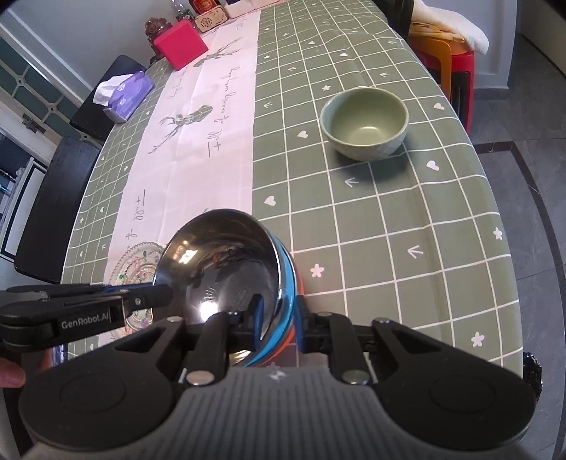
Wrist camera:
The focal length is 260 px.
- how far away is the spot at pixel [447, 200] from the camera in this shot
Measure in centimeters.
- I'd estimate 23.6 cm.
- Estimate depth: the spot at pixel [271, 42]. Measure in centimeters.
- Depth: 50.3 cm.
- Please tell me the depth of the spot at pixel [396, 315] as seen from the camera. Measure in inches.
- It's 8.6 in away.
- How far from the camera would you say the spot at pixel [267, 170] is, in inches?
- 13.4 in, roughly.
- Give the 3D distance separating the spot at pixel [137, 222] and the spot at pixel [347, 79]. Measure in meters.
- Around 0.419 m.
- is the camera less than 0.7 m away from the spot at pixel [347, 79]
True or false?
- true
